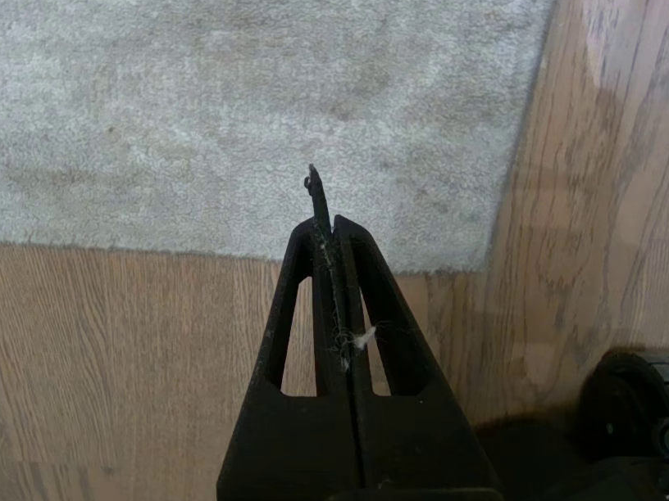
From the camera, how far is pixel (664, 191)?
Roughly 49.4 centimeters
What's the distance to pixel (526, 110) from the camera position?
Roughly 45.5 centimeters
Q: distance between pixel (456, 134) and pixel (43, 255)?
Roughly 39.1 centimeters
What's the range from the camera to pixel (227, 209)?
Roughly 46.2 centimeters
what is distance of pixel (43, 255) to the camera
Roughly 47.9 centimeters
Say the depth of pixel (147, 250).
Roughly 48.0 centimeters
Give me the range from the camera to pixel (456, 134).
Roughly 44.6 centimeters
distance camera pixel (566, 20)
Roughly 43.2 centimeters
